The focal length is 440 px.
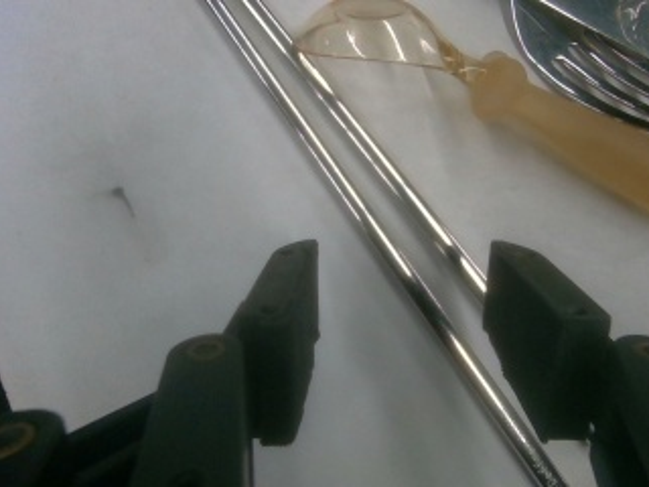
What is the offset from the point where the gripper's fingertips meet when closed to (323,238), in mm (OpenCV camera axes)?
(-19, -8, 15)

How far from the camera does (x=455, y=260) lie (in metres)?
0.13

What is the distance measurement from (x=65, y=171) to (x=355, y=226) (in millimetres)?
81

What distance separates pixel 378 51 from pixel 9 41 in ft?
0.33

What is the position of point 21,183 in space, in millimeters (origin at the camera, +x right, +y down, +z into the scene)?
(-82, -16, 127)

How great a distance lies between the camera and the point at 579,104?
0.12 m

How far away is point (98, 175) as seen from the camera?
127mm

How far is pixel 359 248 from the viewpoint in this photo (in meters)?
0.13

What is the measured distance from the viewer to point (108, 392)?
12.8 cm

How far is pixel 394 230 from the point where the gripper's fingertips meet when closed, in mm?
18

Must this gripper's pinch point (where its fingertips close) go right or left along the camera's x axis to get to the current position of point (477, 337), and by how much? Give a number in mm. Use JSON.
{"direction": "right", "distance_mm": 26}

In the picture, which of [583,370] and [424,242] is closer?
[583,370]

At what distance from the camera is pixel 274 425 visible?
67 mm

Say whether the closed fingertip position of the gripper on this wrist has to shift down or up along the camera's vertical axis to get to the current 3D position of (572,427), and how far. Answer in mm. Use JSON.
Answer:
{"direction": "down", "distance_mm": 22}

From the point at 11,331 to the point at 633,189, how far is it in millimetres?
174

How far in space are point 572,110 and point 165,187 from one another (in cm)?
11.4

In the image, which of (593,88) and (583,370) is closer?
(583,370)

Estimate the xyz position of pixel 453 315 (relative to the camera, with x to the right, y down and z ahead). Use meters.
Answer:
(0.038, 0.021, 0.126)

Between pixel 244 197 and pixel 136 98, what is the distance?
0.131 feet

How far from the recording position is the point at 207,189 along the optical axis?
0.415ft

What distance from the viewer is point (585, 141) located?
0.11 m

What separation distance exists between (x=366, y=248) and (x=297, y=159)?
0.03m

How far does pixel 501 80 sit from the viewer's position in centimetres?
11.0

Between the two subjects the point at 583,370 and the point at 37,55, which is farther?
the point at 37,55

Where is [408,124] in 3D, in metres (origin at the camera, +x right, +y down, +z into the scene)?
(0.024, -0.034, 0.125)
